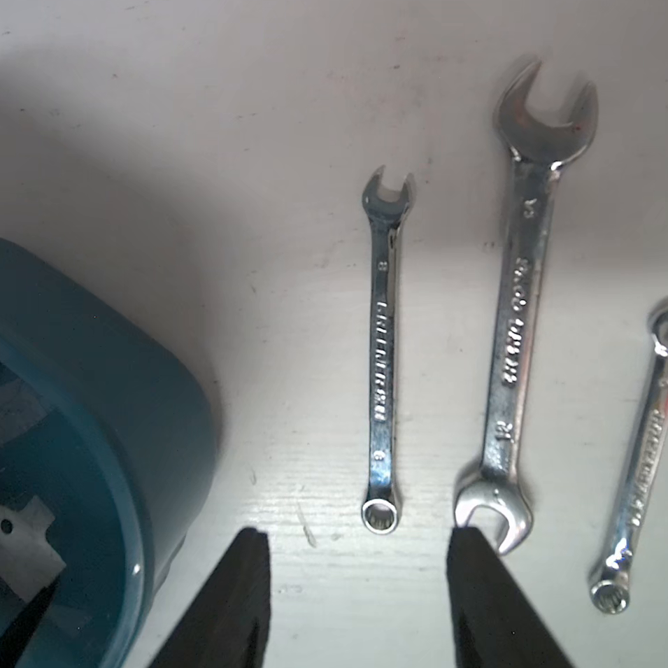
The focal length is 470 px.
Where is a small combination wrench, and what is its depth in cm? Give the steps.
Pixel: (386, 211)
Edges: (374, 532), (386, 200)
Size in pixels = √((386 - 374)² + (532 - 200)²) = 332 px
Physical size ≈ 11.4 cm
Depth = focal length · physical size / size in pixels = 470 · 11.4 / 332 = 16.1 cm
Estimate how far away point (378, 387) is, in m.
0.169
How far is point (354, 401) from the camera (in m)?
0.172
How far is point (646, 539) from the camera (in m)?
0.159
